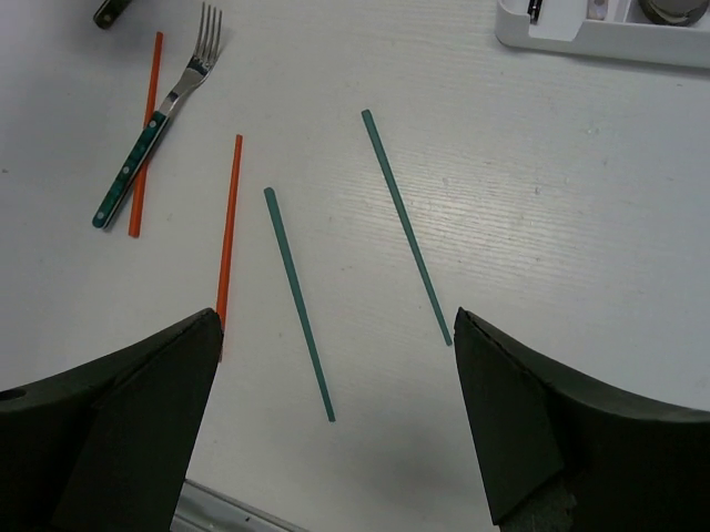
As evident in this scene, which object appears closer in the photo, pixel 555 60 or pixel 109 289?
pixel 555 60

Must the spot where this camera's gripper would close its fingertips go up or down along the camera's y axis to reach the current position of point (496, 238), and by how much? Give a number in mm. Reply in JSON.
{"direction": "up", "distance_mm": 41}

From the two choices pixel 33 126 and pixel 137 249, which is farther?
pixel 33 126

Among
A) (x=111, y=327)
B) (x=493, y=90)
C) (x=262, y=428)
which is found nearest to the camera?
(x=493, y=90)

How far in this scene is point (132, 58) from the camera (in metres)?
0.397

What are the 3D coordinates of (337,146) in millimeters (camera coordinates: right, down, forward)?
(-14, -99, 342)

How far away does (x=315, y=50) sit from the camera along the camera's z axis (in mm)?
354

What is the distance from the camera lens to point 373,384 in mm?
321

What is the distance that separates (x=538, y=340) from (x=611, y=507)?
0.247 m

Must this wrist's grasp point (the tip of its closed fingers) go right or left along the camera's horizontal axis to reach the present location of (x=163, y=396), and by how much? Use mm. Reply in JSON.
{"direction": "left", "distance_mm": 41}

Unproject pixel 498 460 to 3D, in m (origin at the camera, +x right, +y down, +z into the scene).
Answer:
(0.035, 0.046, 0.107)

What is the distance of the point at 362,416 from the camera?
1.052ft

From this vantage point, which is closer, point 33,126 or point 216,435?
point 216,435

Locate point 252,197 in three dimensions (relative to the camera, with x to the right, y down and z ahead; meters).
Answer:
(-0.084, -0.061, 0.356)

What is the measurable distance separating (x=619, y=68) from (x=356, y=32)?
0.640 feet

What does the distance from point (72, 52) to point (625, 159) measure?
49.2 cm

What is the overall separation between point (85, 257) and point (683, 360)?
1.558 feet

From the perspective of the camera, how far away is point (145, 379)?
96 millimetres

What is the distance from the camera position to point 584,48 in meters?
0.295

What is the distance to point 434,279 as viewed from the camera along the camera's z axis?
12.45 inches

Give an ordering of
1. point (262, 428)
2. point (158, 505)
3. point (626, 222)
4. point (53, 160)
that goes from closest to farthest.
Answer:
point (158, 505), point (626, 222), point (262, 428), point (53, 160)

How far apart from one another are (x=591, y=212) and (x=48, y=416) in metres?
0.316

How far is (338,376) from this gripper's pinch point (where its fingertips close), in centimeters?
18.8

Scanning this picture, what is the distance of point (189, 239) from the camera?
367 millimetres

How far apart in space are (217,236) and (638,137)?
1.050 feet

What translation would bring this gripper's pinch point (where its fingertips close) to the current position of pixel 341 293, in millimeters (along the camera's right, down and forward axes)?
(-5, -1, 183)

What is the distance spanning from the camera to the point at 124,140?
392mm
